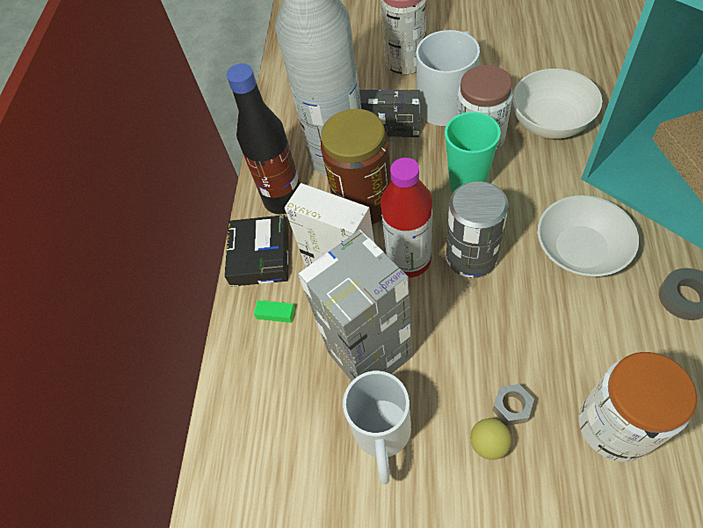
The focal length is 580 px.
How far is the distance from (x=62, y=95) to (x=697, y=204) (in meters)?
0.879

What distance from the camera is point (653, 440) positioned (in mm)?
527

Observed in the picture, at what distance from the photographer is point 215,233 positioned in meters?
1.422

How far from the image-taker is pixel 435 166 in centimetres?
84.0

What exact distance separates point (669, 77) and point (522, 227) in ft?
0.963

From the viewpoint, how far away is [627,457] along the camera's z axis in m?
0.588

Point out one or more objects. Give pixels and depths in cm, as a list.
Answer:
- nut (521, 397): 64.4 cm
- mug (443, 84): 80.8 cm
- box (360, 306): 51.5 cm

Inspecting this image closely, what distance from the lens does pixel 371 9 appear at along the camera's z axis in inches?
40.89

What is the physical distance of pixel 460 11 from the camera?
100.8 centimetres

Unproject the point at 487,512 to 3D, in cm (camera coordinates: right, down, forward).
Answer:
(14.2, 25.9, 60.1)

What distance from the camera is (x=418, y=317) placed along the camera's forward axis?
28.44 inches

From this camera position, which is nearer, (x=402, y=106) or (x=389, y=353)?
(x=389, y=353)

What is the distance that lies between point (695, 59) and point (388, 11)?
456mm

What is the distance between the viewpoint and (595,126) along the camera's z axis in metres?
0.846

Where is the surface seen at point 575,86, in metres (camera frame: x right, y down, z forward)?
(0.330, -0.262, 0.852)

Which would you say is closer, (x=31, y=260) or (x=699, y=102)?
(x=31, y=260)

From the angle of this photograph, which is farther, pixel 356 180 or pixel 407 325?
pixel 356 180

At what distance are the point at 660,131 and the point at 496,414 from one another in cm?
45.8
